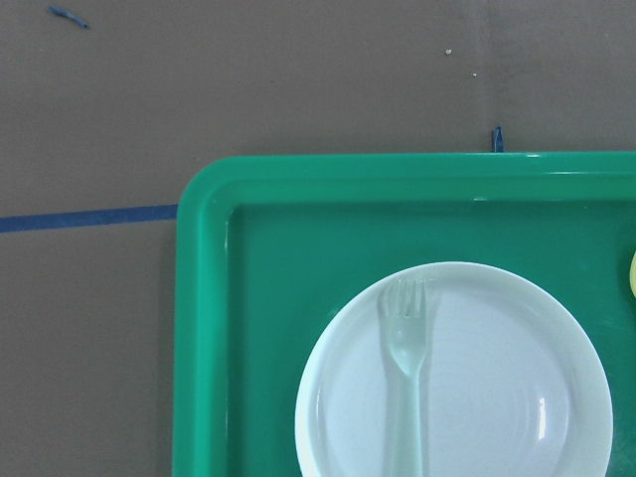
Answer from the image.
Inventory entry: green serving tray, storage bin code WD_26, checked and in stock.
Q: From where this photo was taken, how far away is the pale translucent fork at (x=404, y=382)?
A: I'd say 28.2 centimetres.
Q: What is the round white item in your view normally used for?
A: Serving or holding food
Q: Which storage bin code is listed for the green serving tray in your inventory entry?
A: WD_26
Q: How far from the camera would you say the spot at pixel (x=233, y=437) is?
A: Its depth is about 28.2 centimetres.
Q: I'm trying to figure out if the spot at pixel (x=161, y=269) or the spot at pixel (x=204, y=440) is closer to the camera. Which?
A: The spot at pixel (x=204, y=440) sits closer.
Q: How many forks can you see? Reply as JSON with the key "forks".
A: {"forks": 1}
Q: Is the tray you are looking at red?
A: No, the tray is green.
